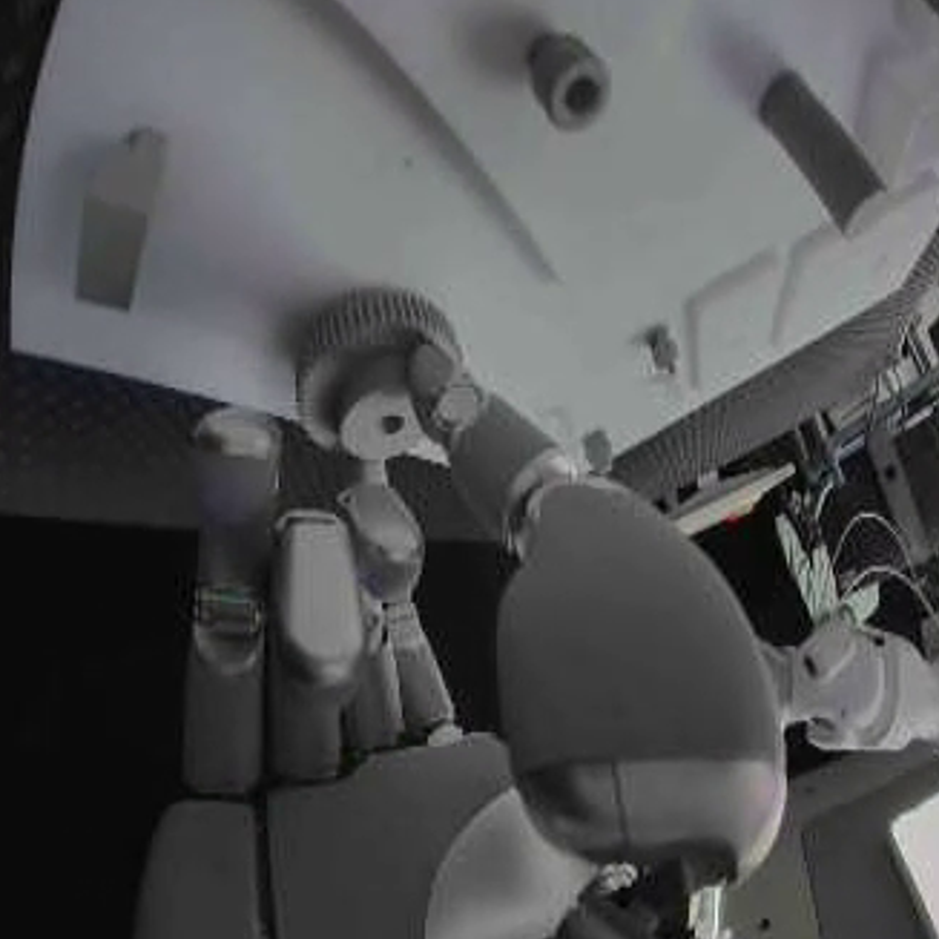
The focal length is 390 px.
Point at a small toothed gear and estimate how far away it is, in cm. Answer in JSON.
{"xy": [371, 331], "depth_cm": 11.1}
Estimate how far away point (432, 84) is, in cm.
5.6
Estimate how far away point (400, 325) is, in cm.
11.3
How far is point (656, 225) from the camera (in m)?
0.11
